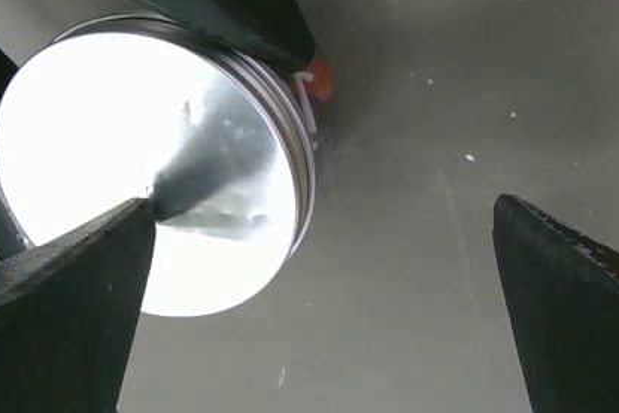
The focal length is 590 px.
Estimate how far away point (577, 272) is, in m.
0.10
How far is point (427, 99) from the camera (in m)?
0.20
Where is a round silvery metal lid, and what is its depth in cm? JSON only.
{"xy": [115, 118], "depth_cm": 14.0}
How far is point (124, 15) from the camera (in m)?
0.14
